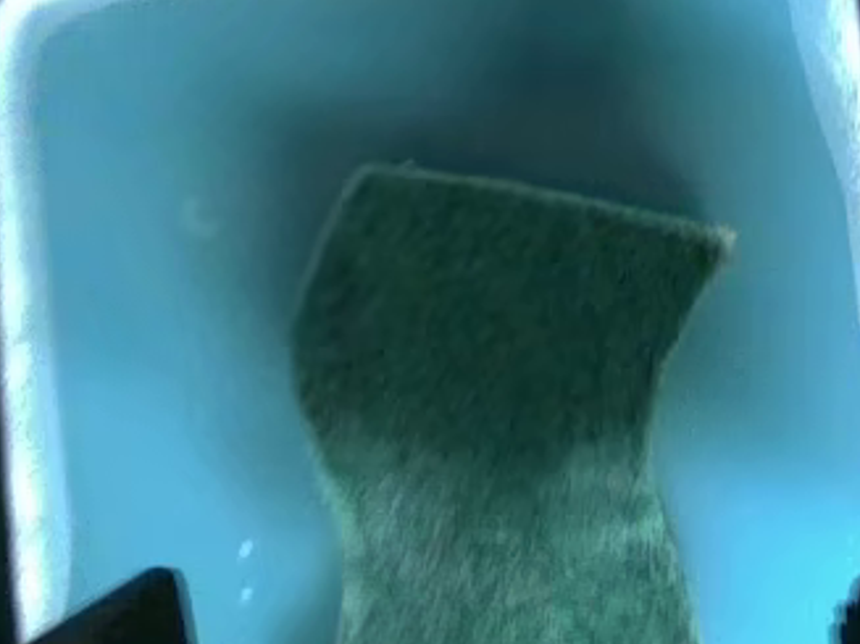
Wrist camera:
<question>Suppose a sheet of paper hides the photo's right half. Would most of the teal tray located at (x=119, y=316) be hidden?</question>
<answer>no</answer>
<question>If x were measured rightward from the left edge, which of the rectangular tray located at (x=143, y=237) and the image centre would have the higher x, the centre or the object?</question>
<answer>the centre</answer>
